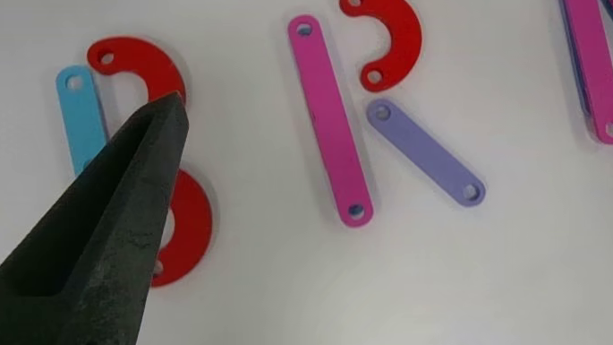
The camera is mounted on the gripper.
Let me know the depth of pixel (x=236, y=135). 0.351 meters
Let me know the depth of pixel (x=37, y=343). 0.075 meters
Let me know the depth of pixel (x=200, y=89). 0.355 meters
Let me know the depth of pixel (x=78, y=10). 0.364 meters
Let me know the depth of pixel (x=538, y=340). 0.331 meters
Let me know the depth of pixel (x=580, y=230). 0.339 meters
